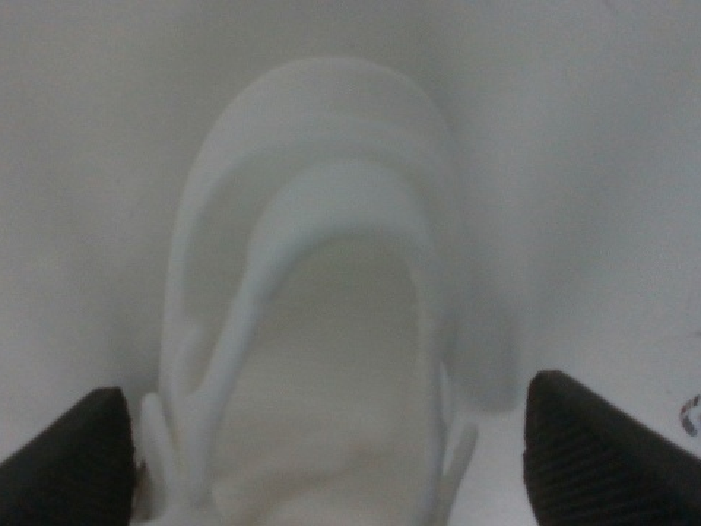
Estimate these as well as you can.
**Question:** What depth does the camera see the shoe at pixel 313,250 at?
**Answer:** 0.110 meters

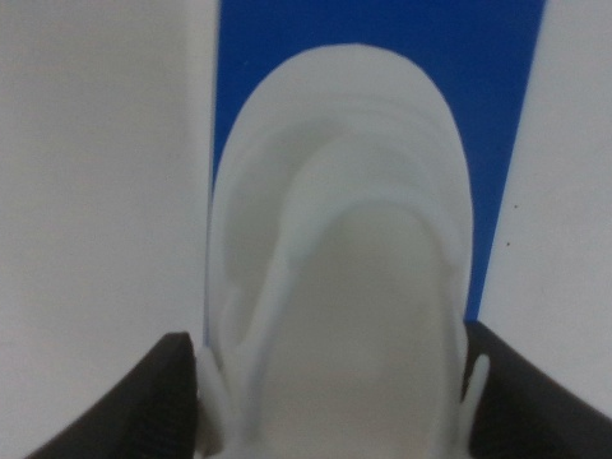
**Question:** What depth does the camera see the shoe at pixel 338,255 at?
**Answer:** 0.167 meters

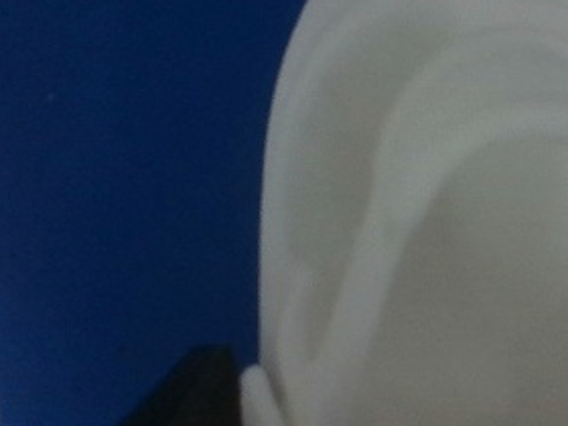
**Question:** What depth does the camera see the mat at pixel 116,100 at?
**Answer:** 0.118 meters

